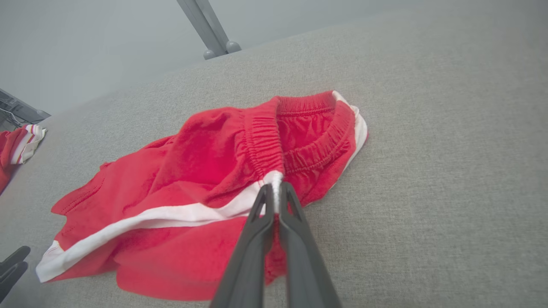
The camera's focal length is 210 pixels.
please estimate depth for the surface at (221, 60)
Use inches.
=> around 13.1 inches
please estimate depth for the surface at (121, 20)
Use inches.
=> around 21.1 inches
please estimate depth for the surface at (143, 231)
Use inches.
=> around 6.0 inches
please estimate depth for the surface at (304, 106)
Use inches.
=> around 7.0 inches
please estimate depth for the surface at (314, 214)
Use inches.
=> around 6.6 inches
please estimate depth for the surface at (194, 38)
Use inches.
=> around 22.5 inches
